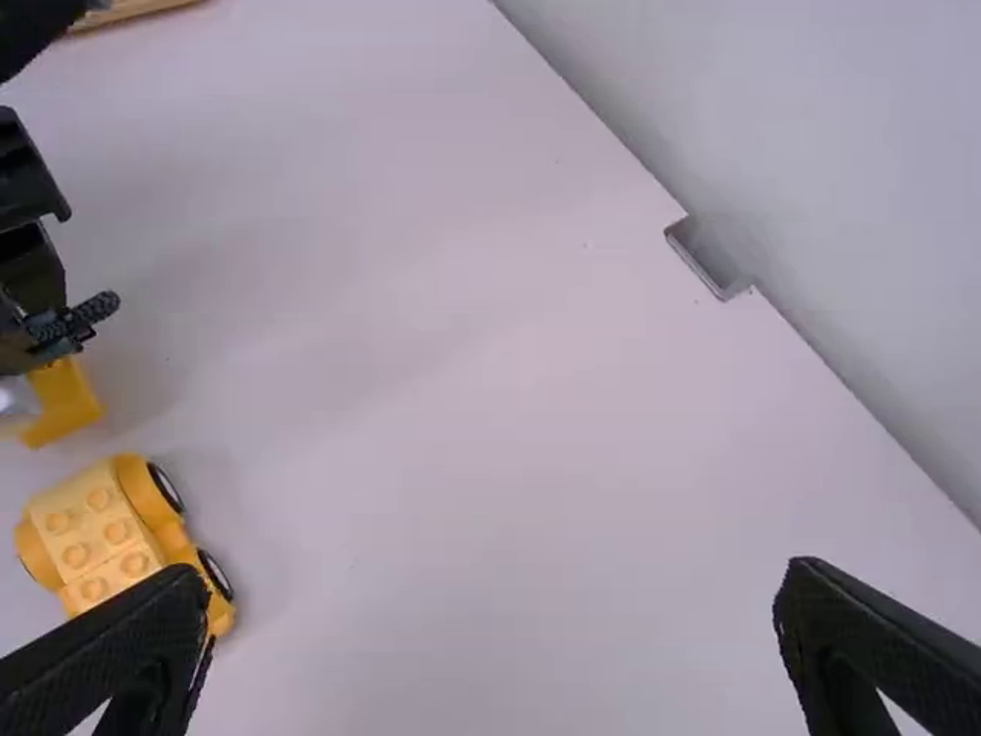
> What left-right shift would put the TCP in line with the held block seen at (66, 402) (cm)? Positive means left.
20.0
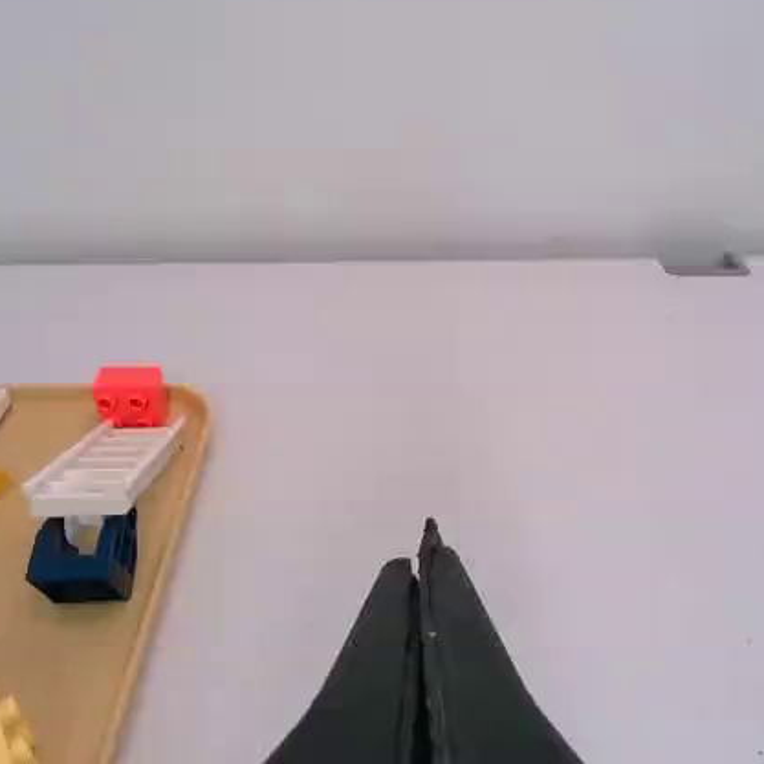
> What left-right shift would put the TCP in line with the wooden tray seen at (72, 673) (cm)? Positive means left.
13.5
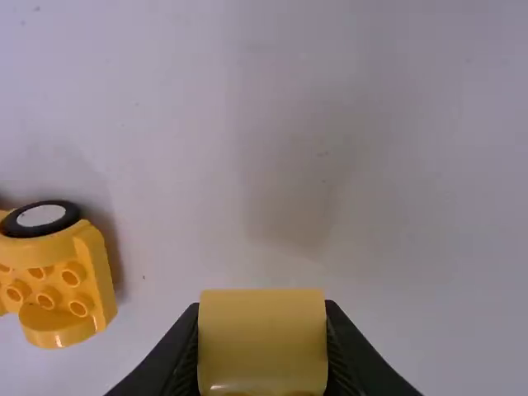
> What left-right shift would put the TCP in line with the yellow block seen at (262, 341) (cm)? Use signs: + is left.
0.1
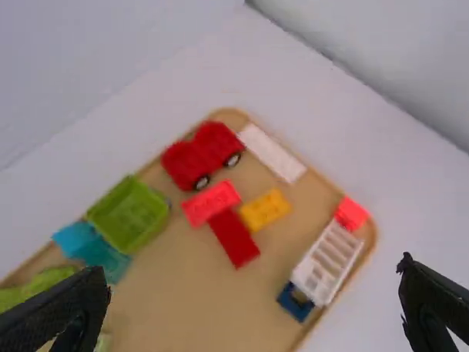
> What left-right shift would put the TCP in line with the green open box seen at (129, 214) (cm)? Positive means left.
14.0
